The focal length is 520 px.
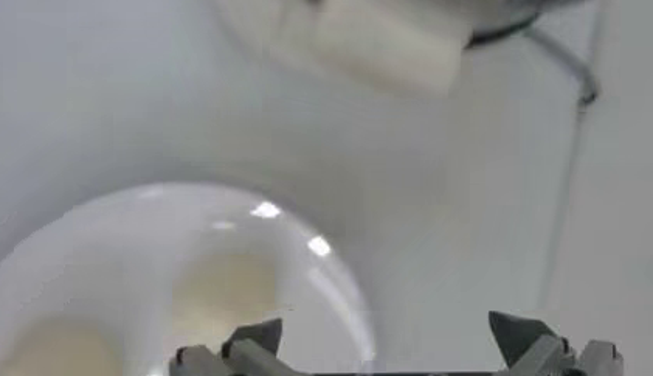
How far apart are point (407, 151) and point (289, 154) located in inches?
4.47

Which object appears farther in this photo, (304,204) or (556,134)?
(556,134)

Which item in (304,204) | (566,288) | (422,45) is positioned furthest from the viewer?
(566,288)

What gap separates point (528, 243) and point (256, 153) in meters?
0.295

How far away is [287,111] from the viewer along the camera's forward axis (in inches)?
17.54

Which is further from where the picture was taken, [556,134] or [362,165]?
[556,134]

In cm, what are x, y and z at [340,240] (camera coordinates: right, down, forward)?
(1.3, 4.6, 45.6)

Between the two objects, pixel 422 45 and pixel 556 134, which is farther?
pixel 556 134

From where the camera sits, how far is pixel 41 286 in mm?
378

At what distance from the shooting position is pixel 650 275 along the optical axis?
42.1 cm

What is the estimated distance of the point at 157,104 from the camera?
41.4cm

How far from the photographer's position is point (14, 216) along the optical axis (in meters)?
0.379

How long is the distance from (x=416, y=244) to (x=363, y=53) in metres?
0.260

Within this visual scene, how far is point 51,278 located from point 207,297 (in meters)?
0.109

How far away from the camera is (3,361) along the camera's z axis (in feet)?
1.213

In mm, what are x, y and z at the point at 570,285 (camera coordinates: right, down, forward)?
(250, 99, 504)

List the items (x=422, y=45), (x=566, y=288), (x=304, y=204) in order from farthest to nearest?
(x=566, y=288) > (x=304, y=204) > (x=422, y=45)

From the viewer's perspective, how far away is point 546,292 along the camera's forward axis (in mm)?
527

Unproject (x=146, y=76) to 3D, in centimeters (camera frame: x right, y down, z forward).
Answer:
(-13.8, -8.5, 41.2)

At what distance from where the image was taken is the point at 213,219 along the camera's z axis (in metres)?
0.413

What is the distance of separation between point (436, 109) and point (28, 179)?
1.128 ft

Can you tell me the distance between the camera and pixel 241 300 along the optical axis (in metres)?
0.422

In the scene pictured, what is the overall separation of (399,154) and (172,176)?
20.0cm
